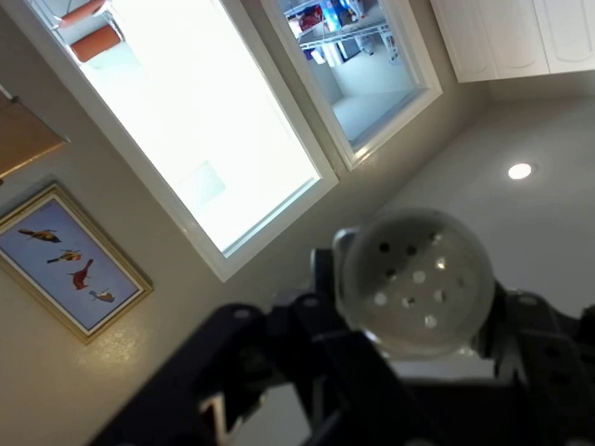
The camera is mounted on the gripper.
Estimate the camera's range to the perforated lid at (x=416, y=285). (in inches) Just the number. 5.4
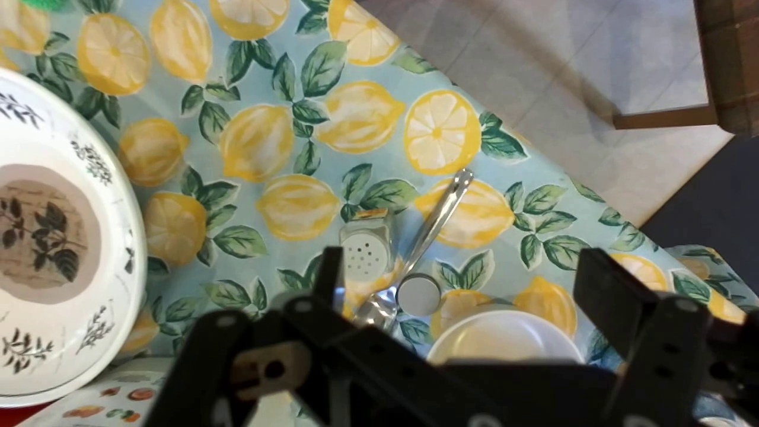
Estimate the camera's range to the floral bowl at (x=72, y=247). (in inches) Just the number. 18.0
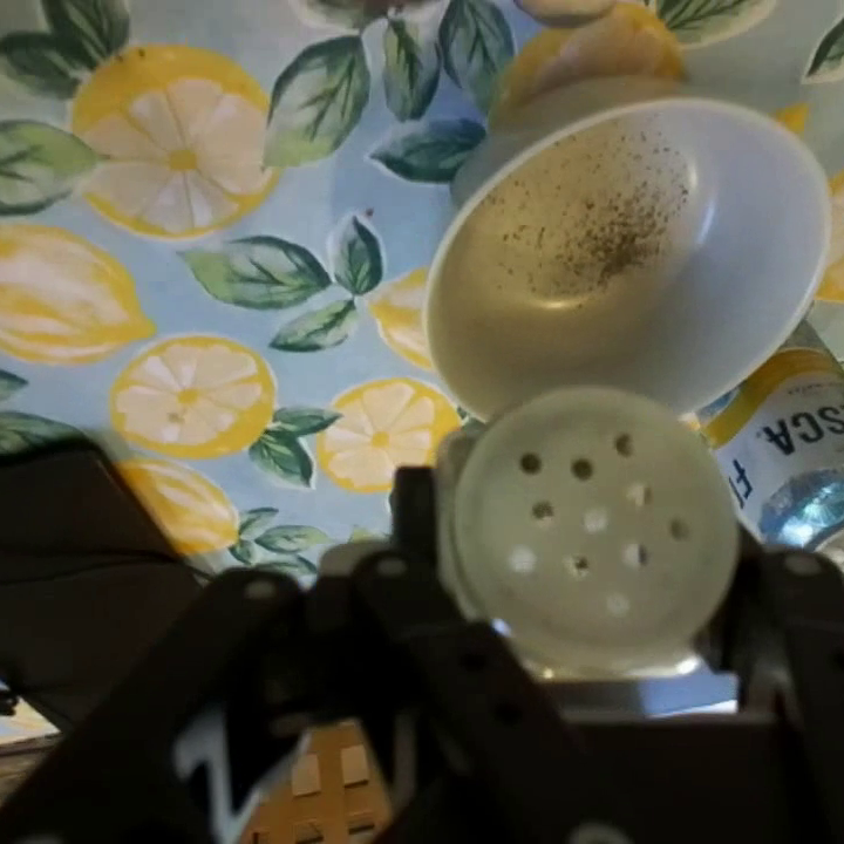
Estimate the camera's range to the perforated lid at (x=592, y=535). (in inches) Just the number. 5.4
